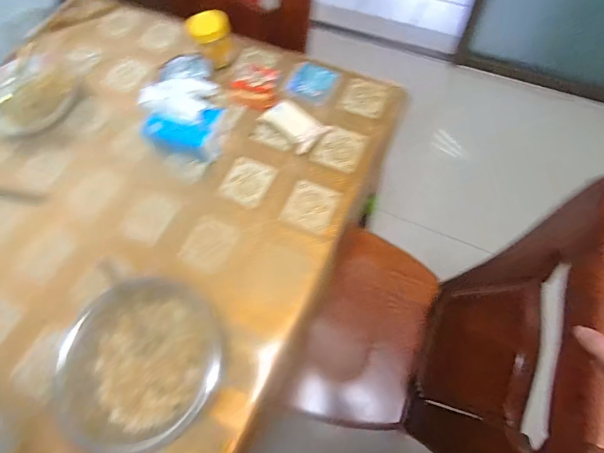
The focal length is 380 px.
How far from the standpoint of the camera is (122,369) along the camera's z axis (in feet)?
1.694

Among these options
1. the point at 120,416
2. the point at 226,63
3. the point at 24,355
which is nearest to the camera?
the point at 120,416

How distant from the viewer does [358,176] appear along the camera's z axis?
64.8 cm

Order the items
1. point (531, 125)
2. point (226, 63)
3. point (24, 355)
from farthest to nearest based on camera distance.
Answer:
point (531, 125) → point (226, 63) → point (24, 355)

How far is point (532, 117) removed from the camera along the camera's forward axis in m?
1.709

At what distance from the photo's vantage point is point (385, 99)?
2.192ft

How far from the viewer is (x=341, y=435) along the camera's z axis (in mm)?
1122

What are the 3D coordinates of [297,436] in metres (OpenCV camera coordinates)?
(-0.009, 0.579, 1.111)

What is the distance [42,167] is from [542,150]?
1958 mm

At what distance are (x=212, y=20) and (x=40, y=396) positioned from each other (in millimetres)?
661

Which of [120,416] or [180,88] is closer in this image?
[120,416]

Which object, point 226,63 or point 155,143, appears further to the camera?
point 226,63

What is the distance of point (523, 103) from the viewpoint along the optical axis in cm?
169.2

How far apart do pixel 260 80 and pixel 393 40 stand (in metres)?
1.452

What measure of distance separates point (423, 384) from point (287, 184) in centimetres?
45.7

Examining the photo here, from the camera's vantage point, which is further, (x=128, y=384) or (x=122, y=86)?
(x=122, y=86)

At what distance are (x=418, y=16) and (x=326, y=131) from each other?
1.743m

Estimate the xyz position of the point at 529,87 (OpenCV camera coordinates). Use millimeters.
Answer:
(1039, -642, 1650)

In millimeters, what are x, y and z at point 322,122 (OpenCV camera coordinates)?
(40, -199, 696)

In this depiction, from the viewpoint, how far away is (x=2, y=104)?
736 mm

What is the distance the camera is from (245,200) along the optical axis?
64.1 centimetres

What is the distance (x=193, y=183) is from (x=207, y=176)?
0.026 metres

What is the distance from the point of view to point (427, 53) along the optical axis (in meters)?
1.818
